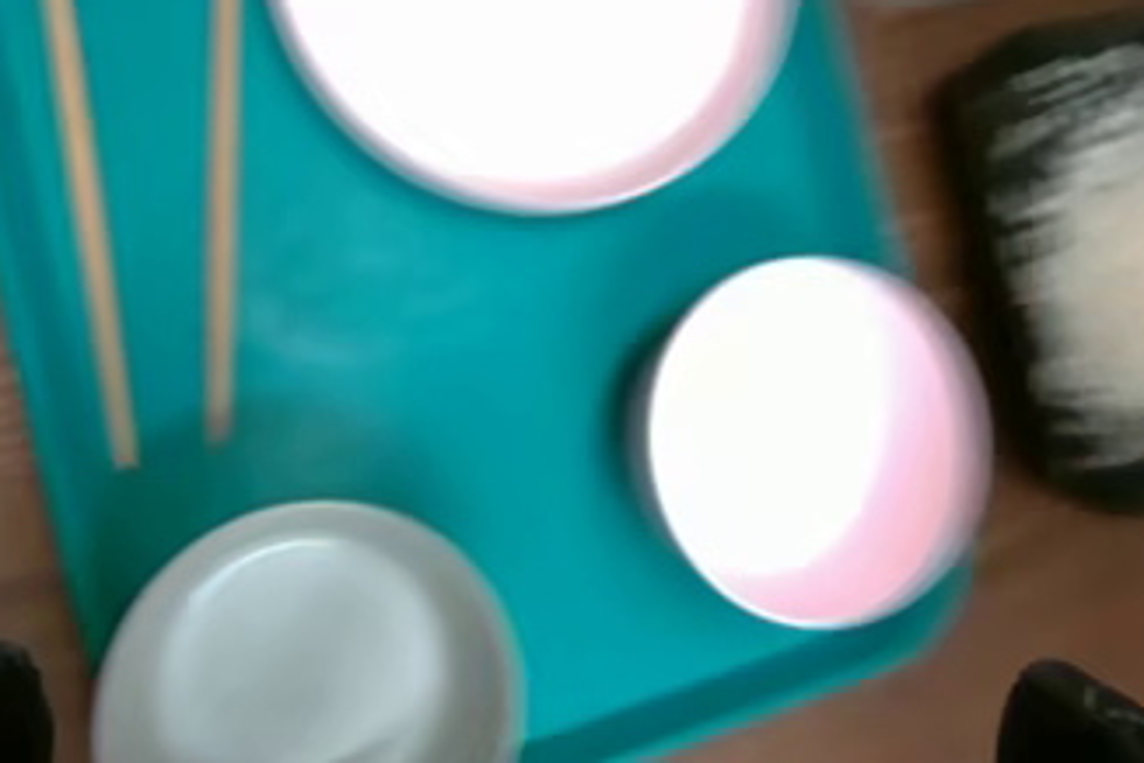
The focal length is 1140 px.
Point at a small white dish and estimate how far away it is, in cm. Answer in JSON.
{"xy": [309, 698], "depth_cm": 36.6}
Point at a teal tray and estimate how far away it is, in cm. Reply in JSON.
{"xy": [449, 323], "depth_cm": 39.3}
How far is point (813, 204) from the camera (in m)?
0.432
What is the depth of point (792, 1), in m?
0.428
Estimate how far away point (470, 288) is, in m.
0.396
